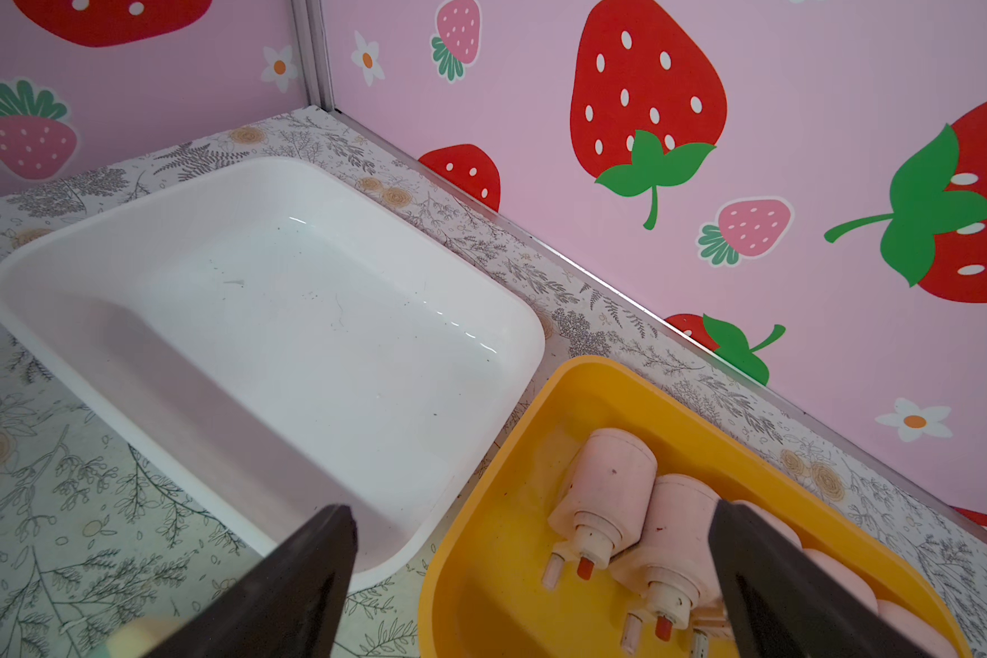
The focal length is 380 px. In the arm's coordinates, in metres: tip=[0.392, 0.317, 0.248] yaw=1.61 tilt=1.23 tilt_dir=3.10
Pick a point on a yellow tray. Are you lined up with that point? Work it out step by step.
Yellow tray: pixel (487, 610)
Where the gripper would land if it went straight down: (452, 633)
Error right in the image ≈ 0.024 m
Error up in the image ≈ 0.014 m
Image right, in the arm's axes = (cos(yaw), sin(yaw)) = (cos(1.61), sin(1.61)) = (-0.039, 0.999)
Image up, in the arm's axes = (-sin(yaw), cos(yaw)) = (-0.999, -0.039)
Move = error right × image right + error up × image up = 0.024 × (-0.039, 0.999) + 0.014 × (-0.999, -0.039) = (-0.015, 0.023) m
Goal = tip + move = (0.392, 0.317) + (-0.015, 0.023) = (0.377, 0.340) m
Distance to move = √((-0.015)² + 0.023²) = 0.027 m
Lined up (within 0.02 m)? 0.027 ≥ 0.02, so no
